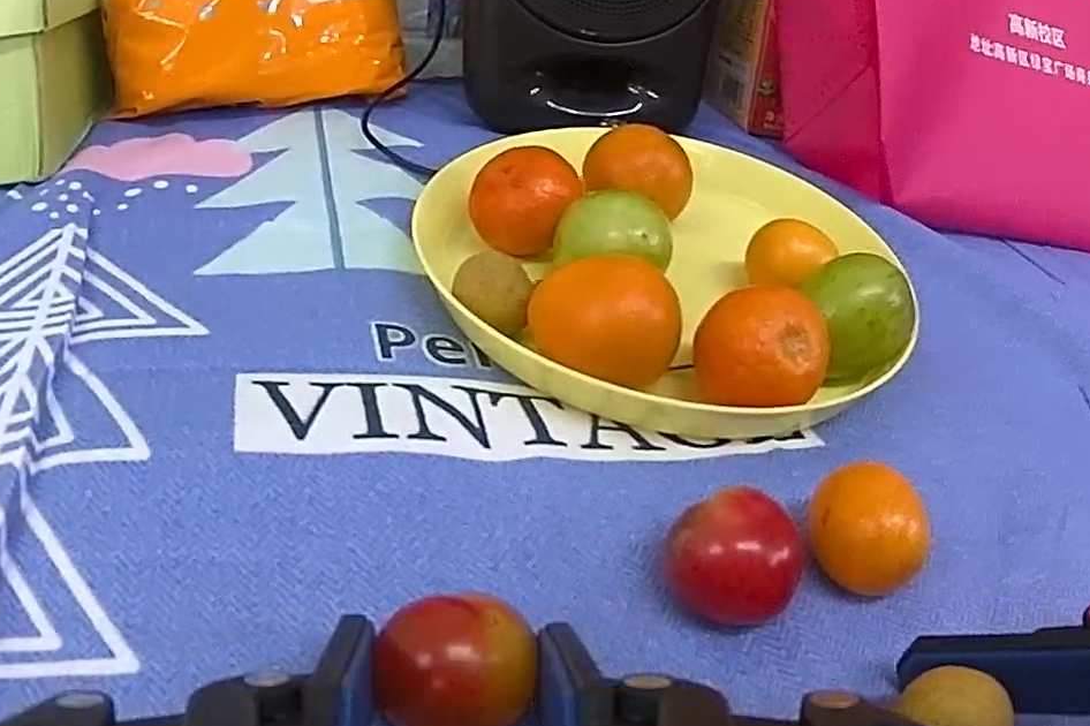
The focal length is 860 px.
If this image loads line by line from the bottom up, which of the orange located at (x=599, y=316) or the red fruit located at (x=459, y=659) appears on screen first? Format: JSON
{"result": "the red fruit"}

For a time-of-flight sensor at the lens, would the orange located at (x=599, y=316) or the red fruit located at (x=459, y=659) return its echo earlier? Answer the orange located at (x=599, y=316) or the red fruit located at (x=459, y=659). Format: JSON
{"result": "the red fruit"}

